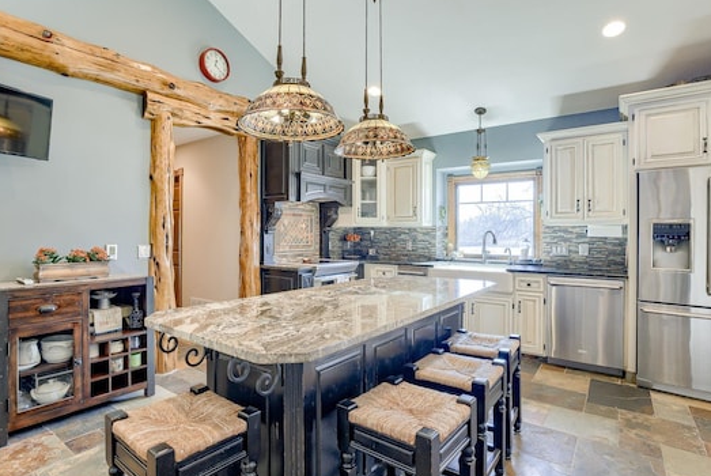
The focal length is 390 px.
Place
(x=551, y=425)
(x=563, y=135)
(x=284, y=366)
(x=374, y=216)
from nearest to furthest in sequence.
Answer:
(x=284, y=366) → (x=551, y=425) → (x=563, y=135) → (x=374, y=216)

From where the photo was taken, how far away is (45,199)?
9.07 ft

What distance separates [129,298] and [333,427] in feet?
7.44

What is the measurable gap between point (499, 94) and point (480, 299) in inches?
89.0

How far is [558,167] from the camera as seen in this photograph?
14.0 ft

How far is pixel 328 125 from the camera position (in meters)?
2.38

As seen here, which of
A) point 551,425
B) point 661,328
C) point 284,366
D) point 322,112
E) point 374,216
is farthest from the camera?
point 374,216

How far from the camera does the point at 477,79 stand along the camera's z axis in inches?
164

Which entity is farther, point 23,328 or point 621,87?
point 621,87

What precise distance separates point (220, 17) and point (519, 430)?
14.8 ft

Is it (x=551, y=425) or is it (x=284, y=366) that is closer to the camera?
(x=284, y=366)

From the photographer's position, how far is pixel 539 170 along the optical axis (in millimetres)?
4916

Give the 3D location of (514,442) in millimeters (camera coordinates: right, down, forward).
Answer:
(1016, 1320, 2586)

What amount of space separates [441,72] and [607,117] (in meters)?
1.81

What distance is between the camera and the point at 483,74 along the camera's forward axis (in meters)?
4.08

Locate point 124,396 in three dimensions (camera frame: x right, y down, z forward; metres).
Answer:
(-1.85, 1.27, 2.96)

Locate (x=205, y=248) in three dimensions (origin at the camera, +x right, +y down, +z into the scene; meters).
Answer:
(-2.00, 0.14, 5.04)

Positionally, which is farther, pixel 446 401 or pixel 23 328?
pixel 23 328

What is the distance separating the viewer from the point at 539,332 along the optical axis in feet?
13.7

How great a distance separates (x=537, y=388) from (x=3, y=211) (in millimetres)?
4440

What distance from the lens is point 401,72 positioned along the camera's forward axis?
4277mm

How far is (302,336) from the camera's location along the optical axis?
1.45 meters

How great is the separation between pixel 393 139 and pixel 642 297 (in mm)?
2783
